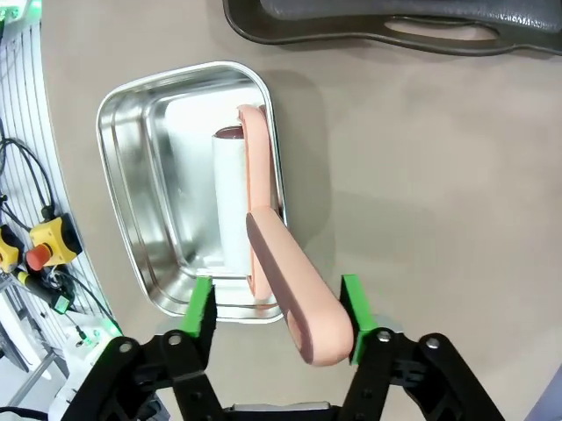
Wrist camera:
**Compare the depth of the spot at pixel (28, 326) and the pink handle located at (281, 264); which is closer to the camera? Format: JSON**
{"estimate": "pink handle located at (281, 264)"}

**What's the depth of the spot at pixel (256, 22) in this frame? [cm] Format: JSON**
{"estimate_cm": 18.6}

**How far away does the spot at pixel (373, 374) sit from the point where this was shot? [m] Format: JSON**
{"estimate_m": 0.083}

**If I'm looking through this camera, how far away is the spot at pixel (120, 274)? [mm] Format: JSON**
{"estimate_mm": 315}

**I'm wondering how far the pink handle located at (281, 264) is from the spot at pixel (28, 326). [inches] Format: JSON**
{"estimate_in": 37.3}

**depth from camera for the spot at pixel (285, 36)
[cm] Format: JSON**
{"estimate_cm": 17.7}

